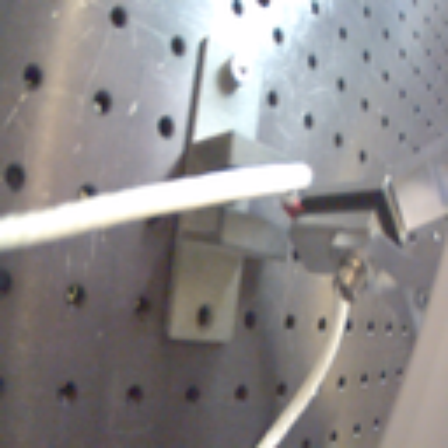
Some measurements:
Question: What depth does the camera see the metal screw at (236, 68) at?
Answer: 13.8 centimetres.

